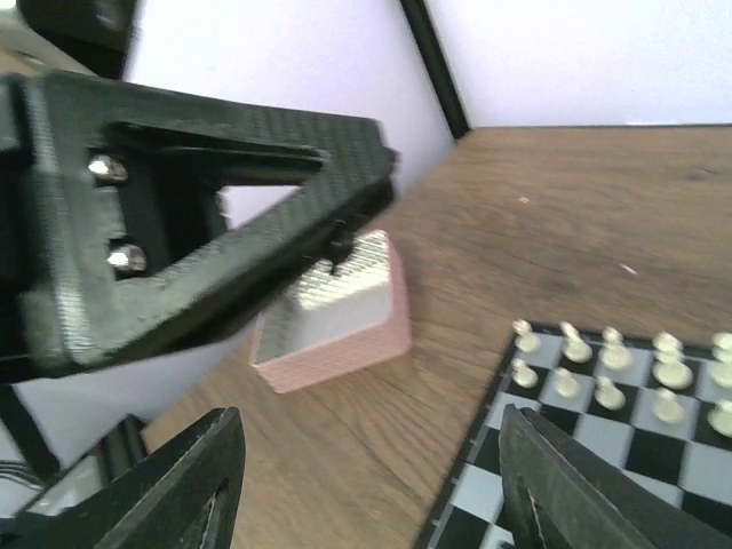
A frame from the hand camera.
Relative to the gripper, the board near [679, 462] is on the right.
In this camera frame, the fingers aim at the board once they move down.
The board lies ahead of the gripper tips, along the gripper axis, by 12.7 cm.
